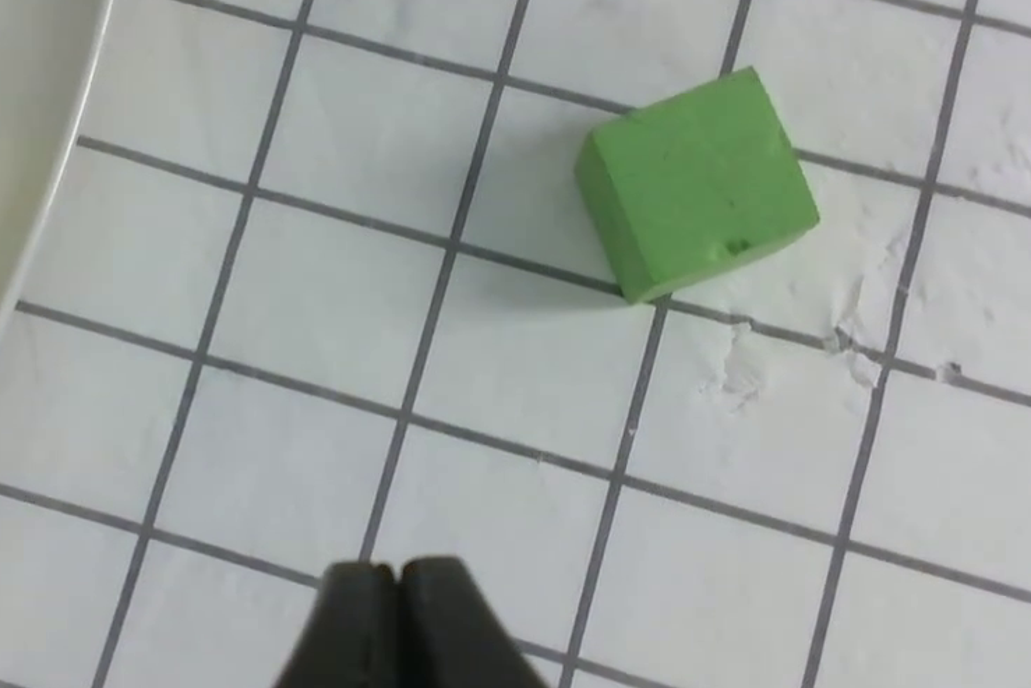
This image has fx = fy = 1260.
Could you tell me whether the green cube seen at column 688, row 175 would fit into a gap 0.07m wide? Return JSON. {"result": true}
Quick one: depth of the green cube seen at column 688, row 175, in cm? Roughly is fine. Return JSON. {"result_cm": 25}
